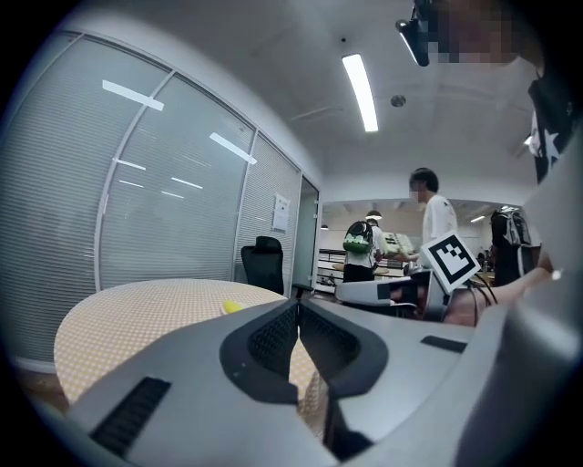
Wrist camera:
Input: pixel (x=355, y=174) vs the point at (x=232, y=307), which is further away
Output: pixel (x=355, y=174)
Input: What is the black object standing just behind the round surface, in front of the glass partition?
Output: It is an office chair.
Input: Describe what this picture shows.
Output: A wide-angle view from a gripper shows its dark jaws over a round table in an office-like room, with glass partitions on the left and several people on the right.
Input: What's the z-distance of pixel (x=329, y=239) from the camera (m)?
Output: 3.76
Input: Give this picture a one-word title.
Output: Gripper
